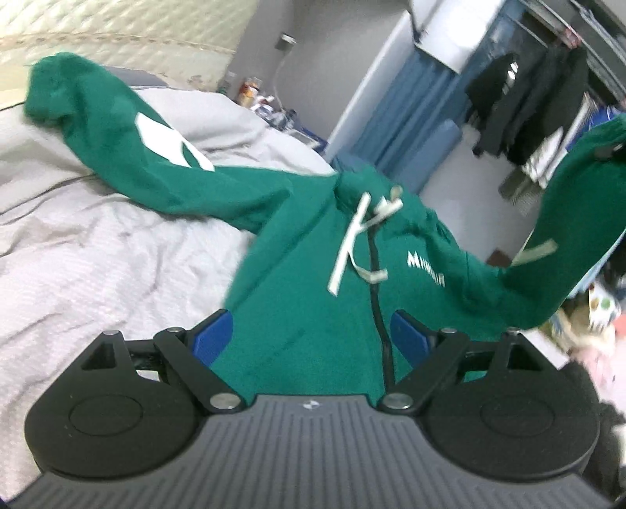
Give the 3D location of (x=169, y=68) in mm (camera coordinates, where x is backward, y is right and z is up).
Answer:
(-682, -424, 531)

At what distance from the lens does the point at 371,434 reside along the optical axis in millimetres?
49

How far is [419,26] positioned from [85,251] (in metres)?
1.79

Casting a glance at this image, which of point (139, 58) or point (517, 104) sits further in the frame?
point (517, 104)

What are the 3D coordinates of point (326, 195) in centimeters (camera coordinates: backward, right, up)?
(-48.4, 2.4, 8.5)

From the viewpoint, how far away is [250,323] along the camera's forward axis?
242mm

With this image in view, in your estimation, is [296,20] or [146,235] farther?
[296,20]

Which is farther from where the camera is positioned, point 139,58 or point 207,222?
point 139,58

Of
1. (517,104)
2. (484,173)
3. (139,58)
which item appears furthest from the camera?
(484,173)

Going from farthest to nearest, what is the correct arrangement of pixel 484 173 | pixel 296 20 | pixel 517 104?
pixel 484 173, pixel 296 20, pixel 517 104

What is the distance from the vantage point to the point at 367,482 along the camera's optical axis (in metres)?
0.04

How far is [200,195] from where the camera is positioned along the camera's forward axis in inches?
14.58

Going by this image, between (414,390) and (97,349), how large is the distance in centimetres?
9.7

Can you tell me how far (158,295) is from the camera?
26.1 centimetres

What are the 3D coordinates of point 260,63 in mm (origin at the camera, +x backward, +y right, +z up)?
(-1117, -229, 819)

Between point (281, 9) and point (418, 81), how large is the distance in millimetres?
1164

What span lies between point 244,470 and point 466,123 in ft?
6.54

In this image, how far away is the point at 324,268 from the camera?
0.40 metres

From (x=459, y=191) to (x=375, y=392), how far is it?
2103 millimetres

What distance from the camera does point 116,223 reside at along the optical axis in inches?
11.07

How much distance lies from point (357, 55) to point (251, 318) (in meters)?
1.29

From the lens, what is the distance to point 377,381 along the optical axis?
0.29 m

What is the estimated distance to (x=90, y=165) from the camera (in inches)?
10.94
